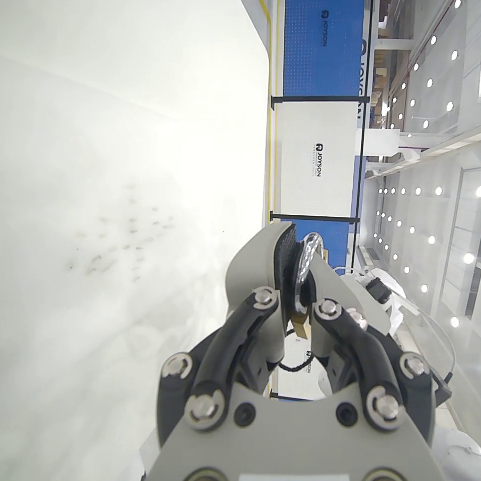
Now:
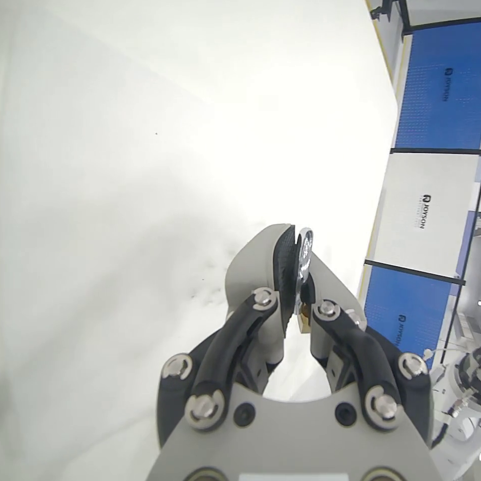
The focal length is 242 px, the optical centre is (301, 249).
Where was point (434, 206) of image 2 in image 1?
[326, 154]
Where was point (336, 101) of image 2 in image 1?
[187, 51]
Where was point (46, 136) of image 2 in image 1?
out of view
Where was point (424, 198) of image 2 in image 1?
[317, 147]
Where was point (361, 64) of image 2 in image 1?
[210, 9]
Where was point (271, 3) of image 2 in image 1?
out of view
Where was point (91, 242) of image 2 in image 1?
out of view
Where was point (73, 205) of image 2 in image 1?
out of view
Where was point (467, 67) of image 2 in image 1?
[342, 10]
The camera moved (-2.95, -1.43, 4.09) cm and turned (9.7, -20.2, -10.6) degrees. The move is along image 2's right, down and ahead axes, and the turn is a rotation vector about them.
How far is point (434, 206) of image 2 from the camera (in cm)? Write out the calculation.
Same point in image 1: (326, 154)
Lens distortion: small
Without the rotation = (326, 154) rotated by (-9.7, 20.2, 10.6) degrees = (431, 206)
Disparity in x = 431 - 434 = -3 px, too small to triangulate
Estimated depth: about 279.2 cm
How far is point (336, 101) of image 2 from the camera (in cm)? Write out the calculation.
Same point in image 1: (187, 51)
Lens distortion: too large to triangulate
Estimated depth: about 28.6 cm
